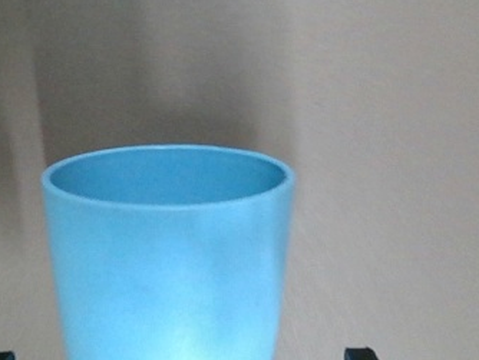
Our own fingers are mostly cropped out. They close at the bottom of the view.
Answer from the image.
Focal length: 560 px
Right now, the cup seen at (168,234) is 4.9 cm from the gripper tips.
